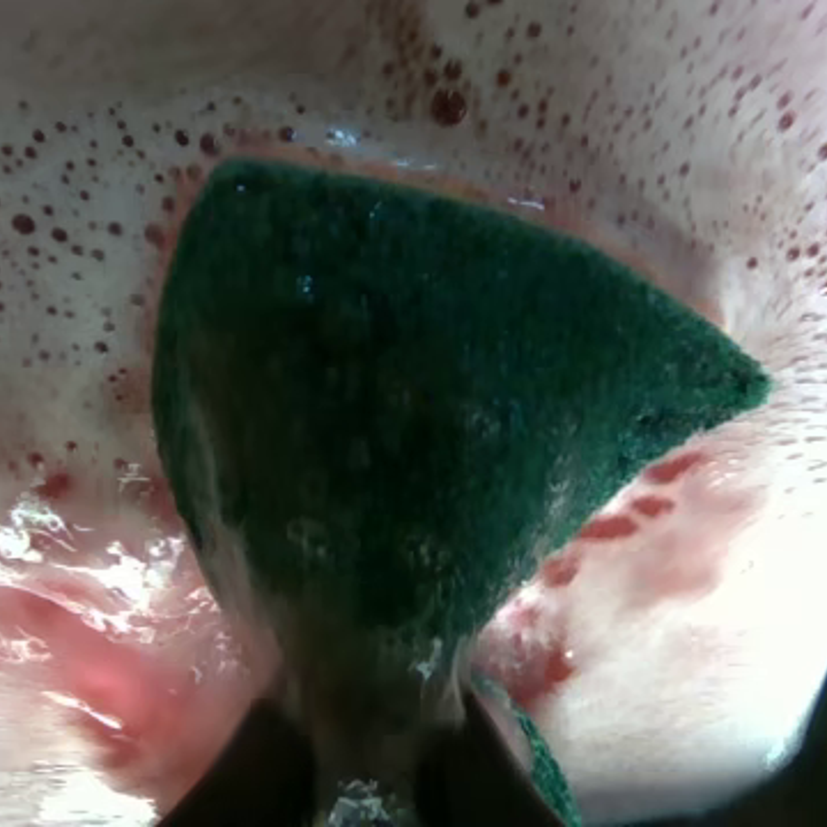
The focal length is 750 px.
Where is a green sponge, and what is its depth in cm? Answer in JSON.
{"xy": [430, 375], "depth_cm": 7.2}
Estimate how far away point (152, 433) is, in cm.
8.7
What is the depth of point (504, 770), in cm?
6.2
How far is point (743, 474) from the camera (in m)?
0.105
